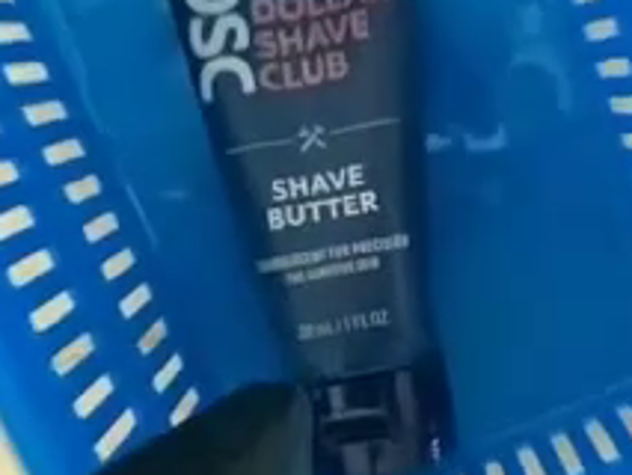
1. Checking: how far is the dark-blue mini tube at (301, 158) from my camera right now?
Options: 16.7 centimetres | 26.2 centimetres
16.7 centimetres
2. What depth would a depth sensor at the camera report for the spot at (203, 449)?
Options: 8.4 centimetres | 4.4 centimetres
8.4 centimetres
3. How far into the scene is the spot at (182, 233), counting from the camera?
Options: 40.6 centimetres | 4.0 centimetres | 18.7 centimetres | 8.7 centimetres
18.7 centimetres
